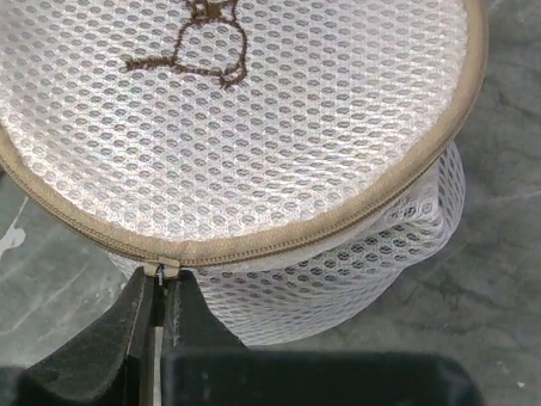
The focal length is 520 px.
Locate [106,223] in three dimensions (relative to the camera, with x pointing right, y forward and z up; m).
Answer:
(-0.043, 0.132, -0.006)

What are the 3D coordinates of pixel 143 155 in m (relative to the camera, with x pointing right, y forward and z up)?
(-0.036, 0.142, 0.013)

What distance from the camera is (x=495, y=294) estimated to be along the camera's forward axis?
0.826ft

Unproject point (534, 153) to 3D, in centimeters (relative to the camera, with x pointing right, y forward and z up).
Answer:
(12.2, 26.5, 2.3)

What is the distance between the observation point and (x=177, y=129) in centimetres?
14.7

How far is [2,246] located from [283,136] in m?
0.216

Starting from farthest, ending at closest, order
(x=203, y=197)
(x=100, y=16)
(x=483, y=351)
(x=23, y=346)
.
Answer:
(x=23, y=346)
(x=483, y=351)
(x=100, y=16)
(x=203, y=197)

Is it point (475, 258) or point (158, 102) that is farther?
point (475, 258)

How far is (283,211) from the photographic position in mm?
138

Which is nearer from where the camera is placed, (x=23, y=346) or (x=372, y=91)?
(x=372, y=91)

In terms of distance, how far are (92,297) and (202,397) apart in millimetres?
261

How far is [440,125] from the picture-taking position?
0.149 meters

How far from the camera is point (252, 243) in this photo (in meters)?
0.135

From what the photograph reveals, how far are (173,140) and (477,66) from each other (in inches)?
3.48

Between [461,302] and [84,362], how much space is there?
0.212 meters

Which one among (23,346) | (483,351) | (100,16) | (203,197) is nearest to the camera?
(203,197)

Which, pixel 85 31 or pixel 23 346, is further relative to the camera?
pixel 23 346

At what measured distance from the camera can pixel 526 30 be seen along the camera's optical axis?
280mm

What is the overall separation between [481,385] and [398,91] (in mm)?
153

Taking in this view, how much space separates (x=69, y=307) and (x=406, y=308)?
0.174 m

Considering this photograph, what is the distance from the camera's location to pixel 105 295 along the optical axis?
27.1 centimetres

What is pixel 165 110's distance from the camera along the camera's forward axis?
0.149 m

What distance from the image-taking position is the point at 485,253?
0.256m
